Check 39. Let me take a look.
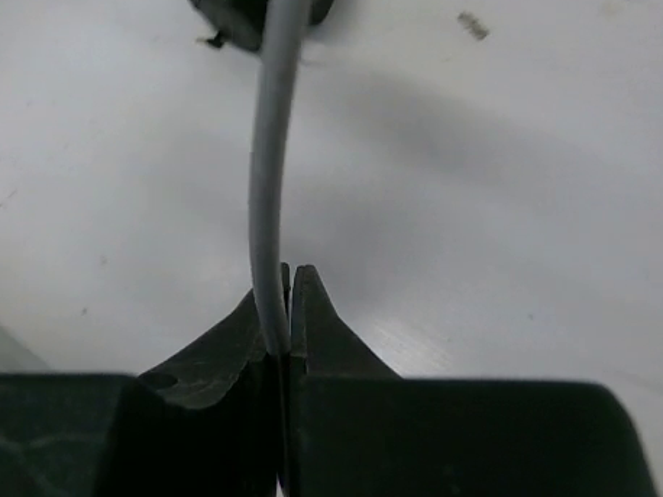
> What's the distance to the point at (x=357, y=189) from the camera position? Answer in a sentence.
The point at (x=357, y=189) has a depth from the camera of 40.5 cm.
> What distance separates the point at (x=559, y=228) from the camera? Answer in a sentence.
From the viewpoint of this photo, the point at (x=559, y=228) is 36.6 cm away.
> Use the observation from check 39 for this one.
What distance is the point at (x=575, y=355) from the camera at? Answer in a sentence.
Seen from the camera, the point at (x=575, y=355) lies at a depth of 33.9 cm.
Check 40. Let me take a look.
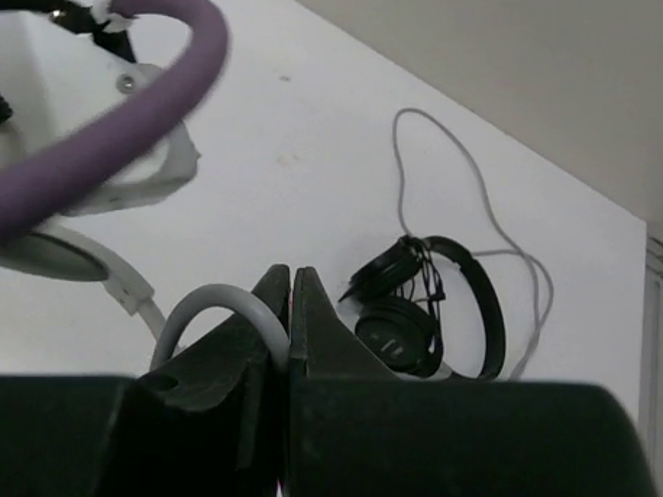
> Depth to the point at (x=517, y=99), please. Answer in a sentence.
From the lens, the point at (x=517, y=99) is about 73.7 cm away.
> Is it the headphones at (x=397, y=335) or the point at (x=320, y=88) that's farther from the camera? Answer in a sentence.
Of the two, the headphones at (x=397, y=335) and the point at (x=320, y=88), the farther is the point at (x=320, y=88).
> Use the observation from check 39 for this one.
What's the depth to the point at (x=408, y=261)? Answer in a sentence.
In camera coordinates, the point at (x=408, y=261) has a depth of 37.9 cm.
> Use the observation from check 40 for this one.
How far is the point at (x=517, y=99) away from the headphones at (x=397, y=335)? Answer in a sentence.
From the point at (x=517, y=99) to the headphones at (x=397, y=335) it is 40.3 cm.
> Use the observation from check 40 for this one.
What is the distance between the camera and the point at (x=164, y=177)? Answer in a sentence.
The z-distance from the camera to the point at (x=164, y=177) is 17.1 cm.
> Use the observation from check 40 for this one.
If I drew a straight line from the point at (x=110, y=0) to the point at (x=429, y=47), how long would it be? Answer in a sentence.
In the real scene, the point at (x=110, y=0) and the point at (x=429, y=47) are separated by 64.1 cm, point to point.
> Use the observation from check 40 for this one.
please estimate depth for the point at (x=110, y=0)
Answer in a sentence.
In camera coordinates, the point at (x=110, y=0) has a depth of 14.8 cm.
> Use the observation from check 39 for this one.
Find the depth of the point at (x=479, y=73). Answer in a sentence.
Relative to the camera, the point at (x=479, y=73) sits at a depth of 41.8 cm.
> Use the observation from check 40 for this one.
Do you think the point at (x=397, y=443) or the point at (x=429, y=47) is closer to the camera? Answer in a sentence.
Of the point at (x=397, y=443) and the point at (x=429, y=47), the shallower in depth is the point at (x=397, y=443).
